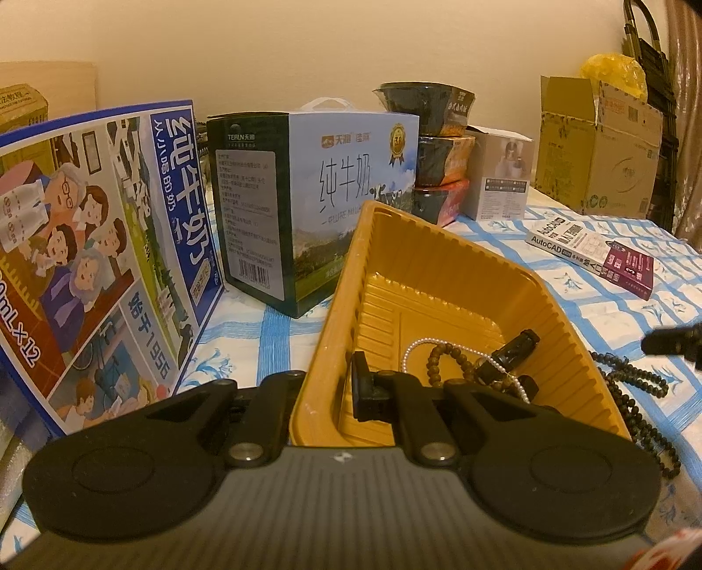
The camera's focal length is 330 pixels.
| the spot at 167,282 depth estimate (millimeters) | 239 |
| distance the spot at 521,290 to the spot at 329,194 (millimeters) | 222 |
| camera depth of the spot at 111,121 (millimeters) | 150 |
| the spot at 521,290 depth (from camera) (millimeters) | 305 |
